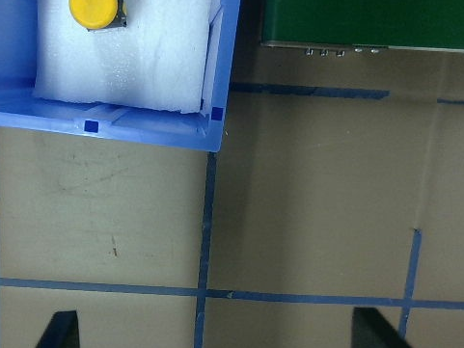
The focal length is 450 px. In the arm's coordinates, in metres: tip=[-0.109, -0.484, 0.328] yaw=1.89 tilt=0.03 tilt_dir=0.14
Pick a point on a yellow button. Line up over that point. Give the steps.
Yellow button: pixel (94, 4)
Spot straight below the gripper: (192, 170)
Gap right in the image ≈ -0.078 m
Gap up in the image ≈ 0.155 m
Image right, in the arm's axes = (cos(yaw), sin(yaw)) = (cos(1.89), sin(1.89)) = (-0.314, 0.949)
Image up, in the arm's axes = (-sin(yaw), cos(yaw)) = (-0.949, -0.314)
Move = gap right * image right + gap up * image up = -0.078 * (-0.314, 0.949) + 0.155 * (-0.949, -0.314) = (-0.123, -0.123) m
New position = tip + move = (-0.109, -0.484) + (-0.123, -0.123) = (-0.232, -0.607) m
Length of the move = sqrt((-0.123)^2 + (-0.123)^2) = 0.174 m
Lined up before moving (within 0.02 m)? 0.174 >= 0.02, so no
